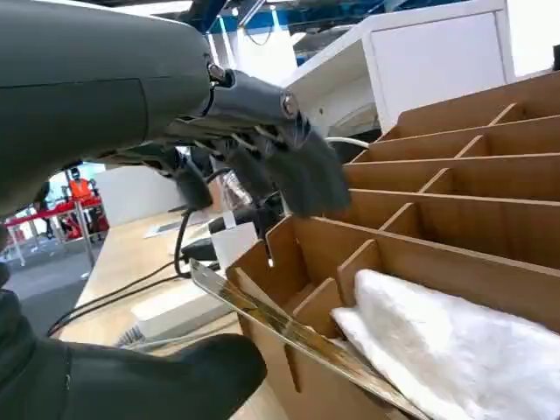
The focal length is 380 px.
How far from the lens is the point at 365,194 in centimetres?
20.7

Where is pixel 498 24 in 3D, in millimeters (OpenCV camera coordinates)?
(260, -221, 455)

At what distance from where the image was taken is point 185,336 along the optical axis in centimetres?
31.4

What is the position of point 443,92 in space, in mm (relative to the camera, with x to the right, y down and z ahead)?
(188, -136, 440)

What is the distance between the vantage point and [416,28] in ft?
1.373

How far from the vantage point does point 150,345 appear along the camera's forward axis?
305 mm

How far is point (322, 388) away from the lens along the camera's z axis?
0.454 feet

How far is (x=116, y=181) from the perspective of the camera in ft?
4.753

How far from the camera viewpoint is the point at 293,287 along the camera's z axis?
0.830ft

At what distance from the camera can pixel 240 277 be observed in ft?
0.748
